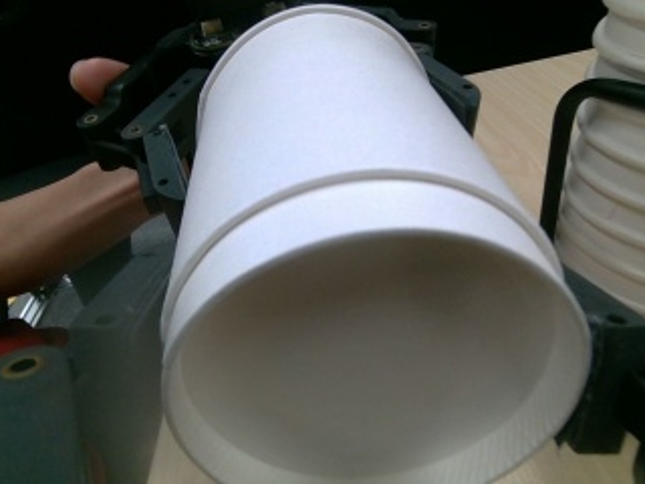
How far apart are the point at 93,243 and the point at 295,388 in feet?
0.975

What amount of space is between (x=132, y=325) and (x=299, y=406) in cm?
3.4

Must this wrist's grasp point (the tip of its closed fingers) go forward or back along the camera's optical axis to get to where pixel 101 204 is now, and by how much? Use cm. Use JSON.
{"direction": "forward", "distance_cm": 19.3}

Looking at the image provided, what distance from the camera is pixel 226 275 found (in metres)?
0.053

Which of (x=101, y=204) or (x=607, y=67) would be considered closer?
(x=607, y=67)

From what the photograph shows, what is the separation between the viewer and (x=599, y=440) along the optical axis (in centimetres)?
7.3

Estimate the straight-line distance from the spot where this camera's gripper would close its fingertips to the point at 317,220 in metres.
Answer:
0.062

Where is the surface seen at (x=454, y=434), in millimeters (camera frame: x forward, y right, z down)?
(80, 24, 35)

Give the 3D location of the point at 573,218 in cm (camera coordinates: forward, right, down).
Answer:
(17.5, 9.7, -0.9)

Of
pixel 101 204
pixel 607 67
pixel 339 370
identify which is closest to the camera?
pixel 339 370

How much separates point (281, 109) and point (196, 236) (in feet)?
0.083

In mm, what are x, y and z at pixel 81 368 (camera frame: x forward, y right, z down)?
(61, -35, 18)

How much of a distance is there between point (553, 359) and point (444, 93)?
107 mm

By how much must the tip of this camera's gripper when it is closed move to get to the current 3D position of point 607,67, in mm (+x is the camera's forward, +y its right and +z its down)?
(31, 88, -62)

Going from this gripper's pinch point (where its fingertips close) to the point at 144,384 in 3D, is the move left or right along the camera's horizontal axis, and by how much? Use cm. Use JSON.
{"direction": "left", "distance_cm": 3.0}

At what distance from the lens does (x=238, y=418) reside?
7.7 centimetres

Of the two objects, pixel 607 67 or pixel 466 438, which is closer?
pixel 466 438

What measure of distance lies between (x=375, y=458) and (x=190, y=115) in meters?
0.139

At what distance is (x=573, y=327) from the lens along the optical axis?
0.066 m

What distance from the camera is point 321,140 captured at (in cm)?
6.1

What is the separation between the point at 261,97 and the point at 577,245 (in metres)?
0.148

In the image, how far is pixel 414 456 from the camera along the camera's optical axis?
0.268 ft

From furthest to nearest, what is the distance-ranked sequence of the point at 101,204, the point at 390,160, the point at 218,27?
1. the point at 101,204
2. the point at 218,27
3. the point at 390,160

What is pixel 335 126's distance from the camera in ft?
0.209

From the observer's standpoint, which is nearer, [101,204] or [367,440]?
[367,440]

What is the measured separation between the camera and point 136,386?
64 mm

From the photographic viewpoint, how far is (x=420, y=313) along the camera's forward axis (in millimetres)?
75
